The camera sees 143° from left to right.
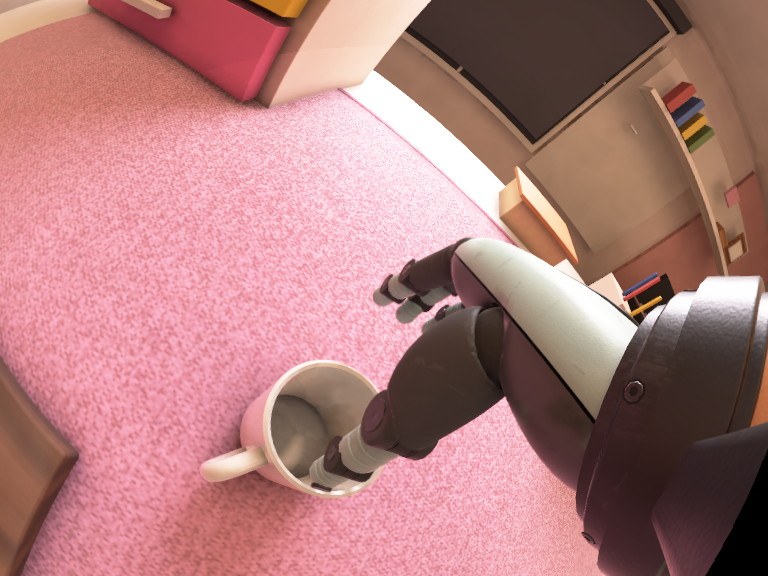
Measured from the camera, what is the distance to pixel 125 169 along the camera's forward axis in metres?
0.219

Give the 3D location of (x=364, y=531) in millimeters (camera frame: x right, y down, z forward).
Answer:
(-16, 205, 203)

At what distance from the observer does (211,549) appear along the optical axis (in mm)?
133

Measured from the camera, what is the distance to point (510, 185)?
0.821 m

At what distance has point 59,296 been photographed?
5.59 inches

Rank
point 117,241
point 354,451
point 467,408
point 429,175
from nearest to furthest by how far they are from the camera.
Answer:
point 467,408 → point 354,451 → point 117,241 → point 429,175

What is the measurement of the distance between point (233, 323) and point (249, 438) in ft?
0.343

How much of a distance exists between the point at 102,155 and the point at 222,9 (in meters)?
0.268

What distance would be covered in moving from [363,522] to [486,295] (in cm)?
23.6

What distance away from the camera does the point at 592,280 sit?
2.483 m

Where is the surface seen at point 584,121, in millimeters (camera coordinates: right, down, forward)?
(1410, -1171, 1621)

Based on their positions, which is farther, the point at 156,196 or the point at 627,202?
the point at 627,202

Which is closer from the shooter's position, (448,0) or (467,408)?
(467,408)

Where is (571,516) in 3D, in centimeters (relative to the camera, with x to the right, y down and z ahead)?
(32.7, 39.8, 36.1)

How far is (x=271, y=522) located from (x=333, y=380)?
0.409 feet

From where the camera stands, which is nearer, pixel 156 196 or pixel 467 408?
pixel 467 408

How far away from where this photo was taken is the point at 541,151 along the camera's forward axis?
1.893 m

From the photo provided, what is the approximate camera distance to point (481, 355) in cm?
7.3

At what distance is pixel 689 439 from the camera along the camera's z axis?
0.020 m

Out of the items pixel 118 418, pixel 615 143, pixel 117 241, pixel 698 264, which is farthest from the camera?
pixel 698 264

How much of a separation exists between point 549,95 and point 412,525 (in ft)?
7.633

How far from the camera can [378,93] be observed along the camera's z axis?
28.43 inches

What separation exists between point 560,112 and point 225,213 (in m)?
2.249
